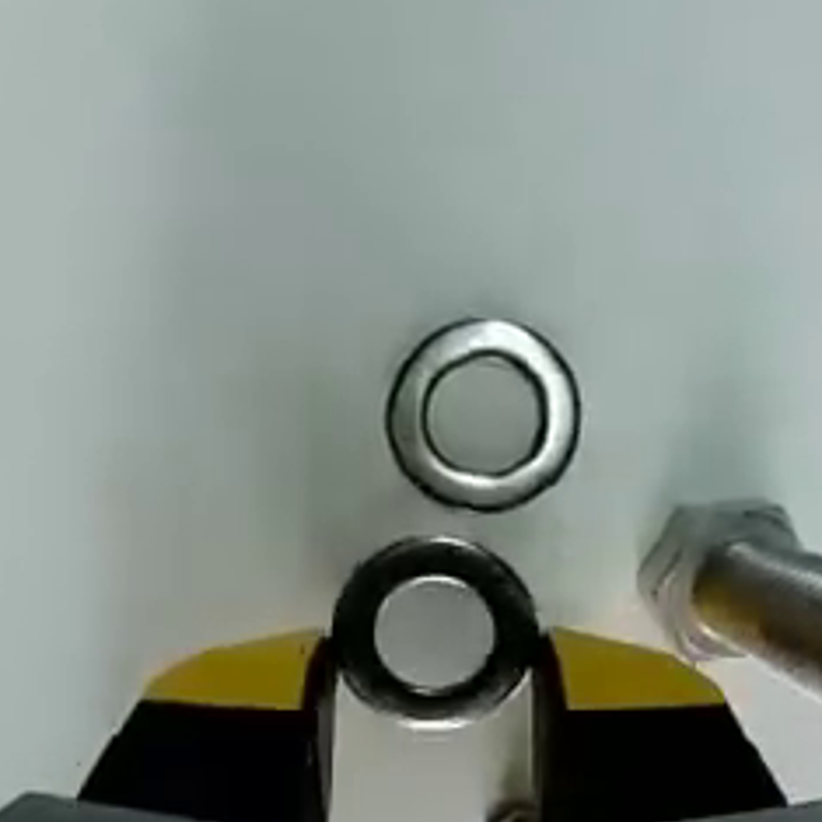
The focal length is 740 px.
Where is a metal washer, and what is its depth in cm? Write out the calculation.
Pixel: (480, 337)
Edges: (417, 348), (551, 481)
Apparent span = √((551 − 417)² + (481 − 348)²) = 189 px
Actual span ≈ 3.6 cm
Distance from the camera = focal length × actual span / apparent span = 740 × 3.6 / 189 = 14.1 cm
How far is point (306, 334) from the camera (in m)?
0.14
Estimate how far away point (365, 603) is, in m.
0.12
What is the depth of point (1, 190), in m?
0.15
